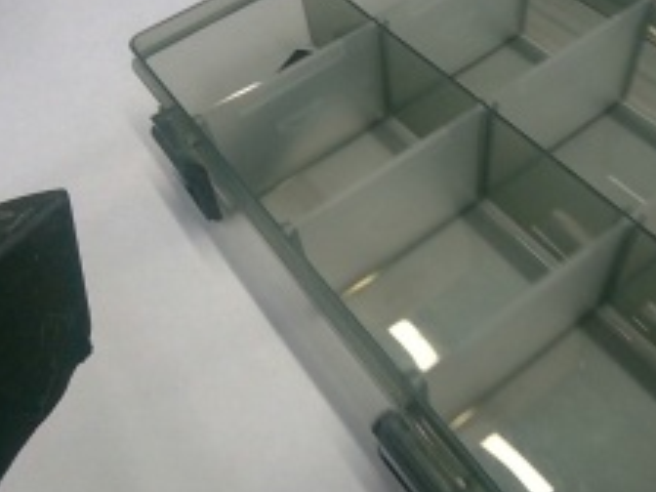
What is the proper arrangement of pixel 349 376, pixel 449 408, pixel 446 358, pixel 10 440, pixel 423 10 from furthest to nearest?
pixel 423 10, pixel 349 376, pixel 449 408, pixel 446 358, pixel 10 440

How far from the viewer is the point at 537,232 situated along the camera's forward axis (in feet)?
0.596

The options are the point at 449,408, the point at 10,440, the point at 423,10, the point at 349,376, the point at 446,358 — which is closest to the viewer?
the point at 10,440

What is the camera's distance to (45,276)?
7.9 cm

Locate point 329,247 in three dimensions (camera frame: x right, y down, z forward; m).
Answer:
(0.001, 0.000, 0.166)

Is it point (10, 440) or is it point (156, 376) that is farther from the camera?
point (156, 376)

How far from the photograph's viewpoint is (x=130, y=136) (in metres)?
0.240

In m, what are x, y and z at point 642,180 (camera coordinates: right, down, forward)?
(0.098, -0.021, 0.193)

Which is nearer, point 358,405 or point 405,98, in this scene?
point 358,405

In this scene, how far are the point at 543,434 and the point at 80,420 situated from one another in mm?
124

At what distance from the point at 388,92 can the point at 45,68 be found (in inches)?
6.05

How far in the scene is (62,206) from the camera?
0.269ft

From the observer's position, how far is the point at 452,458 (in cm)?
12.1

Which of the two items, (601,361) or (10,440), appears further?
(601,361)

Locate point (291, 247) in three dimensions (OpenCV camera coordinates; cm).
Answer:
(-0.8, 0.0, 15.0)

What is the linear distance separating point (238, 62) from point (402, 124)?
0.062 meters

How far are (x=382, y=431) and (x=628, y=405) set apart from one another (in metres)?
0.067

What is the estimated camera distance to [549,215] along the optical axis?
17.0cm

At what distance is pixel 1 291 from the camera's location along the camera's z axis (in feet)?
0.232

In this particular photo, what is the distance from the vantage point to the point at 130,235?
214mm

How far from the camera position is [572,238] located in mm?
168

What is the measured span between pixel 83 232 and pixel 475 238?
0.130 m

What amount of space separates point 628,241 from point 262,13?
0.142m
